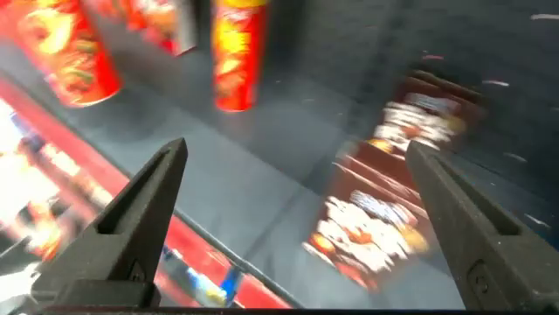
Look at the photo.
distance the brown box located at (x=383, y=210) to the spot at (x=229, y=193)	20.7 centimetres
farther from viewpoint the brown box located at (x=383, y=210) vs the spot at (x=286, y=109)	the spot at (x=286, y=109)
distance from camera to the spot at (x=229, y=193)	37.4 centimetres
depth at the spot at (x=384, y=257)	26.3 centimetres
the spot at (x=517, y=169) camera range	39.3 centimetres
the spot at (x=179, y=236) depth from viewpoint	34.0 centimetres
the spot at (x=437, y=107) depth	33.8 centimetres
